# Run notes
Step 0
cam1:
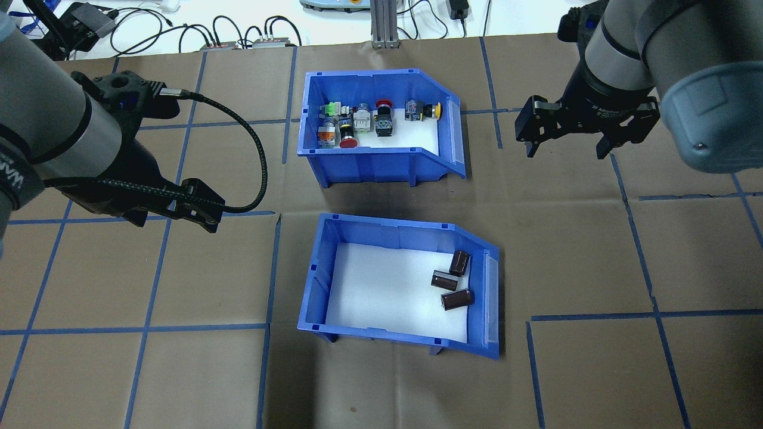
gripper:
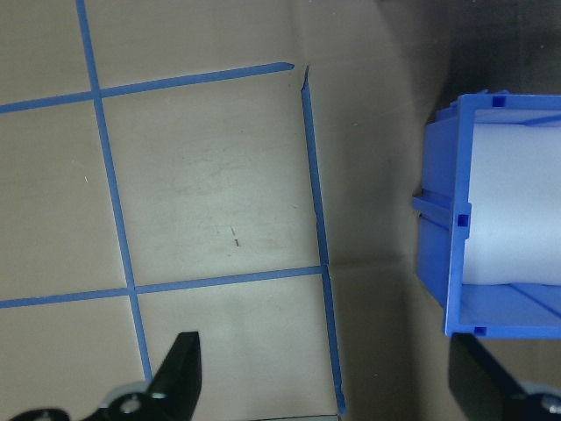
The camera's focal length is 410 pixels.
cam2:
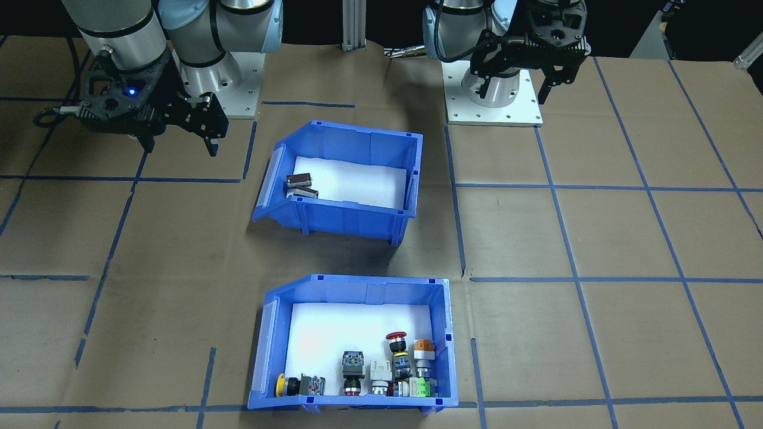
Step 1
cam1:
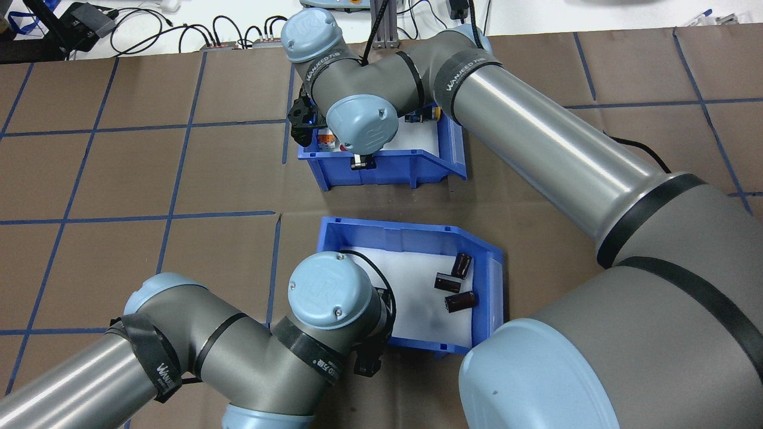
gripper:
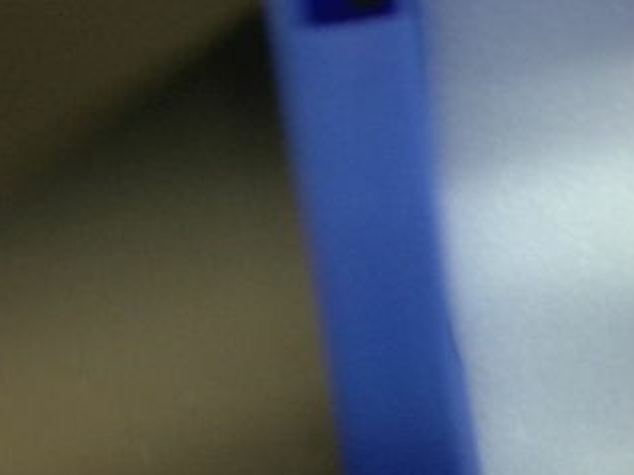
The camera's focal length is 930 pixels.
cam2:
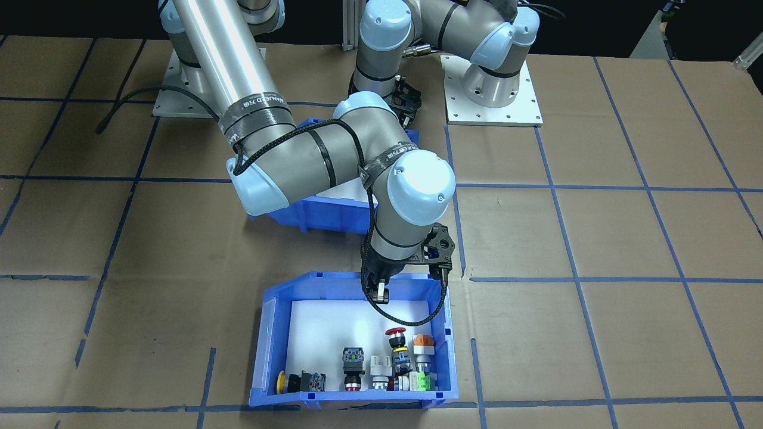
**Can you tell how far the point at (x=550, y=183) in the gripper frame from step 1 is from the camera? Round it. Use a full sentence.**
The image puts the point at (x=550, y=183) in the gripper frame from step 1 at a depth of 19 cm.

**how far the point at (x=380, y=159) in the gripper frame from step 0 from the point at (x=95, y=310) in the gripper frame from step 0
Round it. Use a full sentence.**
The estimated distance from the point at (x=95, y=310) in the gripper frame from step 0 to the point at (x=380, y=159) in the gripper frame from step 0 is 39 cm.

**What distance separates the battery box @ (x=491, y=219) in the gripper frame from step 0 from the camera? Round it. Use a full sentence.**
The battery box @ (x=491, y=219) in the gripper frame from step 0 is at a depth of 44 cm.

